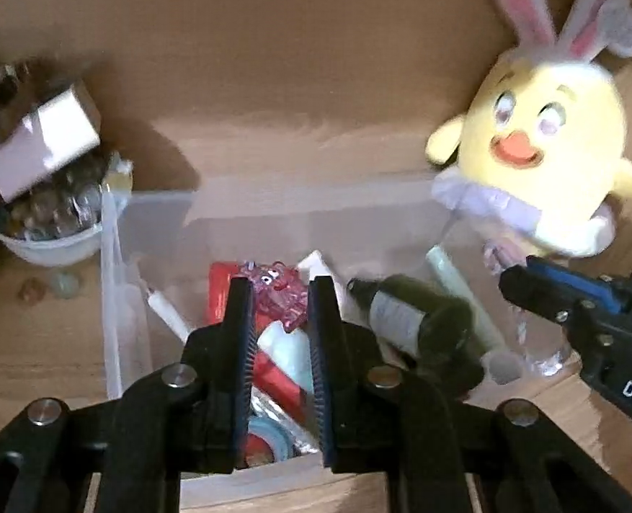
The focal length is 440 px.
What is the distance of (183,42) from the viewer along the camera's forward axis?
0.27m

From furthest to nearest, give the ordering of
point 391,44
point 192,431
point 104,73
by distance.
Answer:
point 391,44 → point 104,73 → point 192,431

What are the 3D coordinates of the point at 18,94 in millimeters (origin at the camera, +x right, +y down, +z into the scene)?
(-161, -82, 188)

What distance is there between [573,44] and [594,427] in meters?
0.31

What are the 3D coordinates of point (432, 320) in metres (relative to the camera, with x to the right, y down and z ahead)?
(0.061, 0.035, 0.227)

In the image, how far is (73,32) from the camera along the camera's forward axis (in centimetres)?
23.2

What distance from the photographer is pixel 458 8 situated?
32.3cm

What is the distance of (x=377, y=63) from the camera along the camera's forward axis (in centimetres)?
33.9

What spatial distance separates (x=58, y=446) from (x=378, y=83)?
1.177ft

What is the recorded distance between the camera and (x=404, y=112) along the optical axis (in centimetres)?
38.9

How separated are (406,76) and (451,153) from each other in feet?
0.29

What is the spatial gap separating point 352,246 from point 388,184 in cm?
5.6

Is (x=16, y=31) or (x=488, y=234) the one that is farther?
(x=488, y=234)

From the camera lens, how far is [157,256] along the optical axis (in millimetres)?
267

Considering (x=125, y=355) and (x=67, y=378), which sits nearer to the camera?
(x=125, y=355)

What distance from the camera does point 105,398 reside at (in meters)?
0.22

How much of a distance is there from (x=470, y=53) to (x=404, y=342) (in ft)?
0.92

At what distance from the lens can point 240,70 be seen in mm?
302

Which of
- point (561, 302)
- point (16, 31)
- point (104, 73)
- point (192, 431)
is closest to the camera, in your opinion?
point (192, 431)

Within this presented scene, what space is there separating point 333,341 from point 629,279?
182 millimetres

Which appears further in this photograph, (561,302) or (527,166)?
(527,166)

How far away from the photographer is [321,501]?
21.5cm

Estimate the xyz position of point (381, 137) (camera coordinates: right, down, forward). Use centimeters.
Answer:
(6.2, -11.0, 40.0)
